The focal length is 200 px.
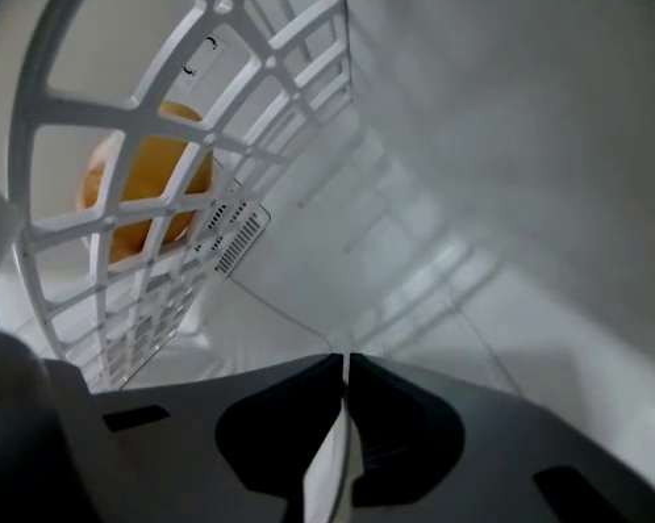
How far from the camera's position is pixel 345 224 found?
0.570 ft

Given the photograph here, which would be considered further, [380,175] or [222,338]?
[222,338]

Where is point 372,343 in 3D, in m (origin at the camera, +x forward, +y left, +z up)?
(0.180, -0.042, -0.079)

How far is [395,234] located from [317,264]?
7.8 cm

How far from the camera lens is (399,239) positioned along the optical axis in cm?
16.8

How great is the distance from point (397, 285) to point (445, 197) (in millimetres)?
91

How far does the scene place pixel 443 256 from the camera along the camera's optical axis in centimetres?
16.1

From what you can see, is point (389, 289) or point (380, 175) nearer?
point (380, 175)

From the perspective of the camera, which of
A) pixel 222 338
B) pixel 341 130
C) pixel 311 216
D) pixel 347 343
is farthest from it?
pixel 222 338

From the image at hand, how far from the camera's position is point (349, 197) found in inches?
6.50

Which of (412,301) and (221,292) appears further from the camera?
(221,292)

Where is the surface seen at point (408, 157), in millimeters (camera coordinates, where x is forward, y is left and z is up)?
(139, -63, 84)

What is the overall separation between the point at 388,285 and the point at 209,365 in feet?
0.88

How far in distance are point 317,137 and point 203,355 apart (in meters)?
0.31

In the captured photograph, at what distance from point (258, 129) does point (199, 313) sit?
0.829 ft

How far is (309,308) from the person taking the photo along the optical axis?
0.21 m

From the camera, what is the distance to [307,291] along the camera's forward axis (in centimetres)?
20.4

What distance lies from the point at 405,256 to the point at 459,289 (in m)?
0.06

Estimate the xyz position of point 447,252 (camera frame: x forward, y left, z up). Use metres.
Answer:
(0.159, -0.108, 0.008)

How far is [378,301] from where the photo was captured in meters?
0.19

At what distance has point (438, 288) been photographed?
0.15 meters

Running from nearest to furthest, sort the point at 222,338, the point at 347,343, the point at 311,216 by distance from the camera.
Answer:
the point at 311,216
the point at 347,343
the point at 222,338

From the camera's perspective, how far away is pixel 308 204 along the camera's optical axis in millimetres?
175
